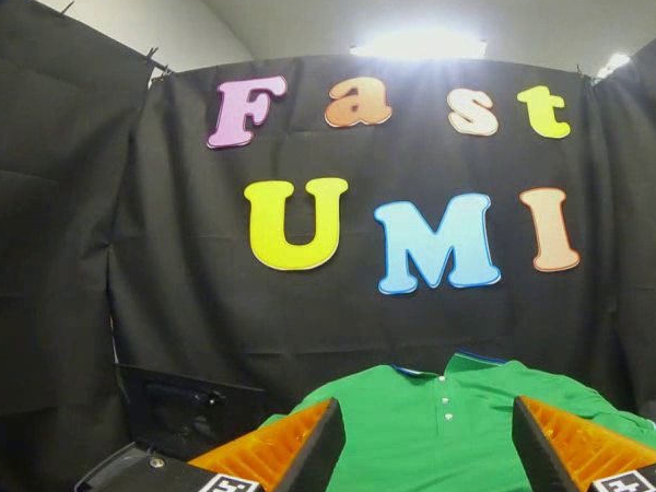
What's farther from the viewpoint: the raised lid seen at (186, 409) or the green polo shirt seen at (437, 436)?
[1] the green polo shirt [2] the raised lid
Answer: [2]
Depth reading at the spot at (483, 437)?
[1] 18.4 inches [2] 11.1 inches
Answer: [2]
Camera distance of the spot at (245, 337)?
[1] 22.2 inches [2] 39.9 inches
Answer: [2]
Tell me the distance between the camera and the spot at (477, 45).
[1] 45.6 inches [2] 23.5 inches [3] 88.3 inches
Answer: [3]
